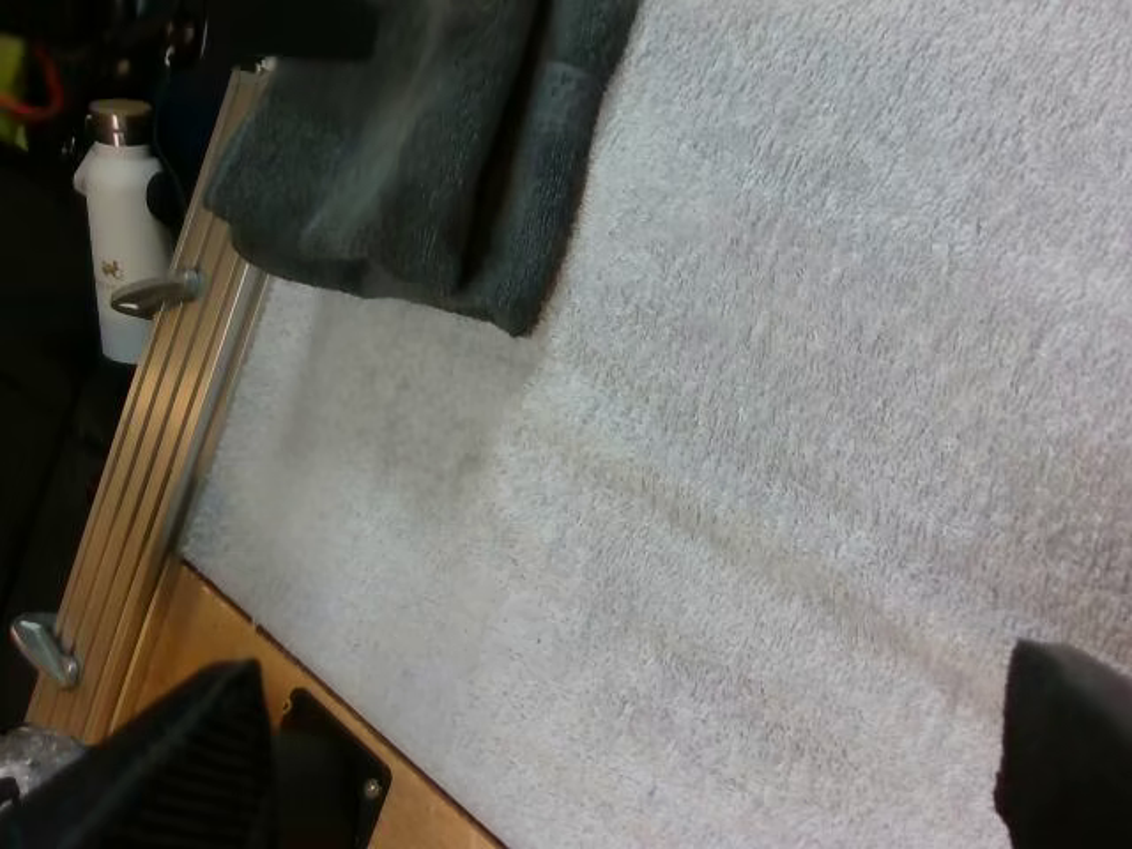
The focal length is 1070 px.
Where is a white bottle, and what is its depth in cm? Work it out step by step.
Pixel: (131, 248)
Edges: (90, 235), (162, 225)
Size in the image = √((162 - 90)² + (235 - 225)²) = 73 px
True size ≈ 6.0 cm
Depth = focal length × true size / size in the image = 1070 × 6.0 / 73 = 87.9 cm
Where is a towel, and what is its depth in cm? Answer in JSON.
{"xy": [414, 172], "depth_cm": 45.9}
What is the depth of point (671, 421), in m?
0.405
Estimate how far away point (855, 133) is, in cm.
36.6
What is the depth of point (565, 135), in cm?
43.1
